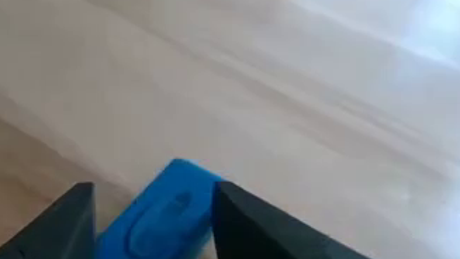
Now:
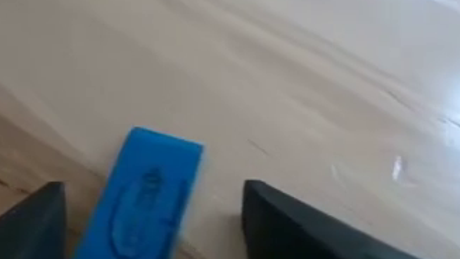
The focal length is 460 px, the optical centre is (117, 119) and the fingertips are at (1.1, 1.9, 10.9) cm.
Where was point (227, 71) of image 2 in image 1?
[245, 112]
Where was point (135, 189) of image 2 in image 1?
[163, 205]
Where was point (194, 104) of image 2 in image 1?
[216, 138]
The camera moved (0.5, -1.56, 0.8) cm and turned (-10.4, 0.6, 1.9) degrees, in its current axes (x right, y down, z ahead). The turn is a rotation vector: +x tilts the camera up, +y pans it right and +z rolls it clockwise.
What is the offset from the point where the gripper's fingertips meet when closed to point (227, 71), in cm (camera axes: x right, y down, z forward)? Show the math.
Same point in image 1: (245, 112)
Lens distortion: small
With the camera's turn undone = (245, 112) rotated by (10.4, -0.6, -1.9) degrees = (241, 23)
Shift in y = 23 - 71 = -48 px
Pixels from centre = 23 - 119 = -96 px
Depth = (focal length * move down - pixels from centre * move ahead) / shift = (460 * (-1.56) - (-96) * 0.8) / (-48) = (-717.6 - (-76.8)) / (-48) = -640.8 / (-48) = 13.3 cm
Right of the camera = (x - centre x) * depth / focal length = (227 - 117) * 13.3 / 460 = 3.2 cm
Down from the camera = (y - centre y) * depth / focal length = (71 - 119) * 13.3 / 460 = -1.4 cm
From the fingertips = (right, down, depth) - fingertips = (3.2, -1.4, 13.3) - (1.1, 1.9, 10.9) = (2.1, -3.3, 2.4) cm
Between the fingers? no
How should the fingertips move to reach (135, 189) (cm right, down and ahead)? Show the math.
Same point in image 1: (163, 205)
Lens distortion: small
With the camera's turn undone = (163, 205) rotated by (10.4, -0.6, -1.9) degrees = (159, 119)
Shift in y = 119 - 189 = -70 px
Pixels from centre = 119 - 119 = 0 px
Depth = (focal length * move down - pixels from centre * move ahead) / shift = (460 * (-1.56) - 0 * 0.8) / (-70) = (-717.6 - 0) / (-70) = -717.6 / (-70) = 10.3 cm
Right of the camera = (x - centre x) * depth / focal length = (135 - 117) * 10.3 / 460 = 0.4 cm
Down from the camera = (y - centre y) * depth / focal length = (189 - 119) * 10.3 / 460 = 1.6 cm
From the fingertips = (right, down, depth) - fingertips = (0.4, 1.6, 10.3) - (1.1, 1.9, 10.9) = (-0.7, -0.3, -0.6) cm
Between the fingers? yes
